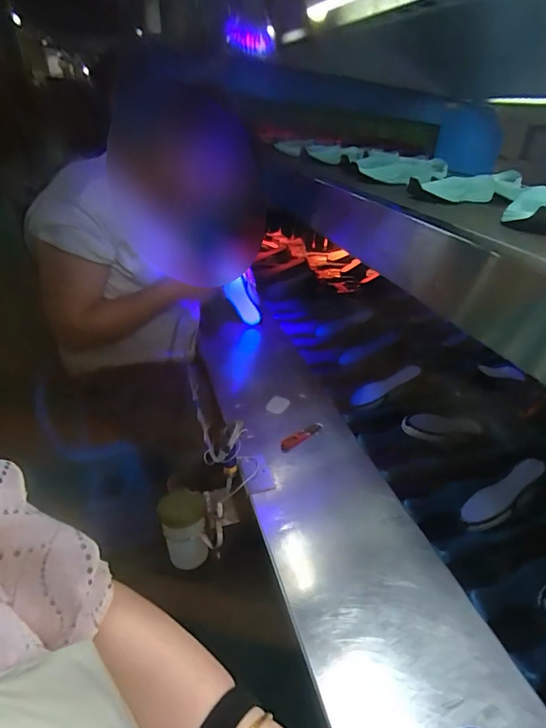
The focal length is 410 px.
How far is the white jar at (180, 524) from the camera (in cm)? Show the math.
Opposite edges: (180, 487), (186, 570)
Physical span across the line of sight ≈ 14.8 cm
Span in pixels = √((186 - 180)² + (570 - 487)²) = 83 px
Distance from the camera = focal length × physical span / span in pixels = 410 × 14.8 / 83 = 73.1 cm
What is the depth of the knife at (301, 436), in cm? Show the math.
Opposite edges: (280, 450), (320, 424)
Physical span across the line of sight ≈ 9.4 cm
Span in pixels = √((320 - 280)² + (450 - 424)²) = 48 px
Distance from the camera = focal length × physical span / span in pixels = 410 × 9.4 / 48 = 80.3 cm
